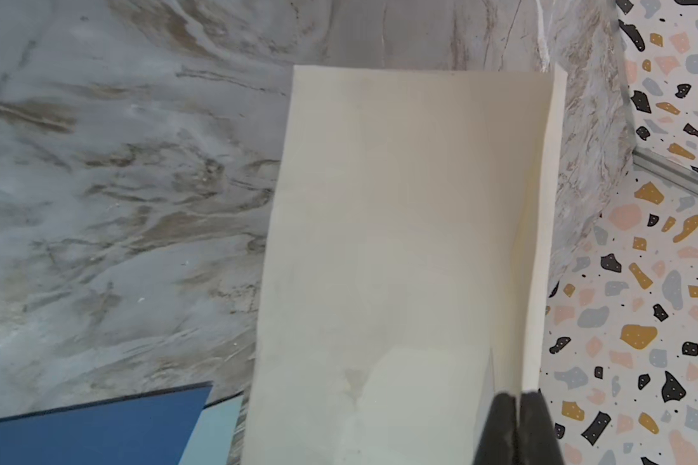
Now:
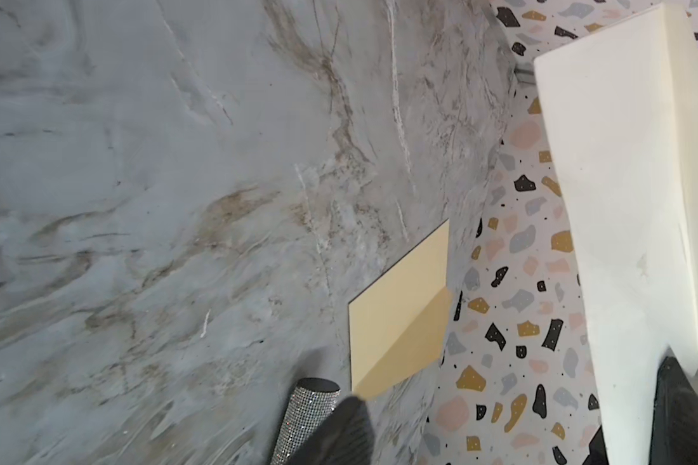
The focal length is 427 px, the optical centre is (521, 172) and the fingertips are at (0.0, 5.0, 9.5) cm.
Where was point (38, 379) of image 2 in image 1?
[204, 274]
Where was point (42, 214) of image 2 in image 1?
[256, 152]
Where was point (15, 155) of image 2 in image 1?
[259, 105]
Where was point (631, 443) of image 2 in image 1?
out of view
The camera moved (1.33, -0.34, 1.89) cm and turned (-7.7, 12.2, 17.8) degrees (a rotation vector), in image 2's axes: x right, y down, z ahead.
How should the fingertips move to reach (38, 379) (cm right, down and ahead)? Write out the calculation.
Match in image 1: (204, 274)
Lens distortion: small
Without the rotation = (204, 274) rotated by (7.7, -12.2, -17.8) degrees = (104, 350)
Shift in x = 104 - 38 = 66 px
Pixels from centre = 104 - 521 = -417 px
Depth = (focal length · move right - pixels from centre · move ahead) / shift = (427 · 1.33 - (-417) · 1.89) / 66 = (567.91 - (-788.13)) / 66 = 1356.04 / 66 = 20.5 cm
Right of the camera ≈ -23.4 cm
Down from the camera ≈ 9.3 cm
From the fingertips = (right, down, depth) - fingertips = (-23.4, 9.3, 20.5) - (0.0, 5.0, 9.5) = (-23.4, 4.3, 11.0) cm
Would the fingertips close on that exact spot? no
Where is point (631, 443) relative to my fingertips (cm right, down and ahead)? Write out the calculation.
Match in image 1: out of view, so can't triangulate
Estimated depth ≈ 21.4 cm
Right of the camera ≈ 5.5 cm
Down from the camera ≈ 12.7 cm
From the fingertips = (right, down, depth) - fingertips = (5.5, 12.7, 21.4) - (0.0, 5.0, 9.5) = (5.5, 7.7, 11.9) cm
Would the fingertips close on that exact spot? no
